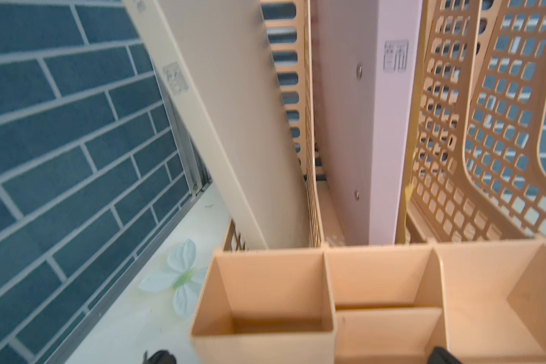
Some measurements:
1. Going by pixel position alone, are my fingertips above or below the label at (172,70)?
Below.
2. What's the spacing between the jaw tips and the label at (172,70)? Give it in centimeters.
~13.9 cm.
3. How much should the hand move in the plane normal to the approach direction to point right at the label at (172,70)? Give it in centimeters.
Left: 6.6 cm / up: 8.5 cm.
